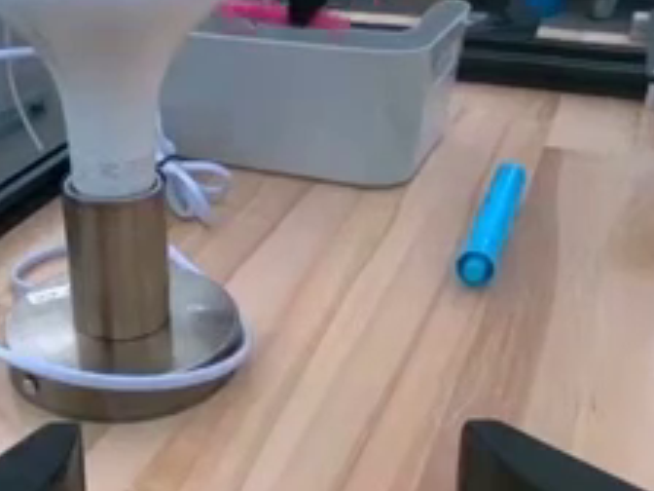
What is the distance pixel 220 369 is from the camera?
36.5 cm

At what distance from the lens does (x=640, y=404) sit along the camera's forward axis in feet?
1.261

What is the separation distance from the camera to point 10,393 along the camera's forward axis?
36.6cm

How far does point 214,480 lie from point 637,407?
169 mm

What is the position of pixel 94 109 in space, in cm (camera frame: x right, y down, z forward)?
(-8.3, -4.8, 33.0)

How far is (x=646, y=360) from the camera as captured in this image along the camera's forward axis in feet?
1.356

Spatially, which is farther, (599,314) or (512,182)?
(512,182)

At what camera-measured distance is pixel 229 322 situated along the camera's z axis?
1.315 feet

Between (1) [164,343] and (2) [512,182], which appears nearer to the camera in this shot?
(1) [164,343]

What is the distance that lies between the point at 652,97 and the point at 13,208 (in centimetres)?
45.6

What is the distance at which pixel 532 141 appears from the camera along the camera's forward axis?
641 mm

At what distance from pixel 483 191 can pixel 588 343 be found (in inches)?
6.48

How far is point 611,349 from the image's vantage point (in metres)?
0.419

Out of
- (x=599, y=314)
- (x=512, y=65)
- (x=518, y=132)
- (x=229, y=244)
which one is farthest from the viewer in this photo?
(x=512, y=65)

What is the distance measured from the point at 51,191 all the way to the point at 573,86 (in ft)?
1.339

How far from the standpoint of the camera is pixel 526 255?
496 millimetres

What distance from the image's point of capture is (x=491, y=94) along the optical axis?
72.6cm

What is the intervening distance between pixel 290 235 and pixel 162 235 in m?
0.142

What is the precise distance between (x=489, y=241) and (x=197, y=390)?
6.96 inches

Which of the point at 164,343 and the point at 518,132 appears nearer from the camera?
the point at 164,343

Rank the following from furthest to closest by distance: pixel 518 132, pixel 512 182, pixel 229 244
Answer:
pixel 518 132, pixel 512 182, pixel 229 244

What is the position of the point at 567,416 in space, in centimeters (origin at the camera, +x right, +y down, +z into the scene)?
(9.0, 6.6, 37.3)

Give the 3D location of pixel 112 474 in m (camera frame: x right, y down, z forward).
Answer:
(-0.076, 0.081, 0.324)
